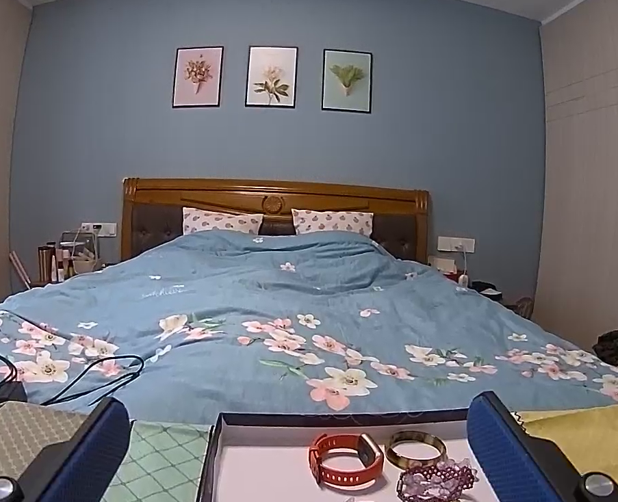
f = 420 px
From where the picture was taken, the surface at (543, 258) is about 2.5 metres away.
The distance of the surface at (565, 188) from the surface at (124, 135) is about 2.8 metres.
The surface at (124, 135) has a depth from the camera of 2.4 metres.
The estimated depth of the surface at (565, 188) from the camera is 2.3 metres.
